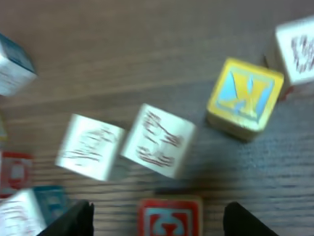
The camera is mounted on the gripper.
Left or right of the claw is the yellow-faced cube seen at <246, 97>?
right
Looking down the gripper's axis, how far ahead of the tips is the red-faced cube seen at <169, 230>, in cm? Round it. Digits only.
1
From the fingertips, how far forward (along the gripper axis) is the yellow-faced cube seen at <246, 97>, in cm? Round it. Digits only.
4
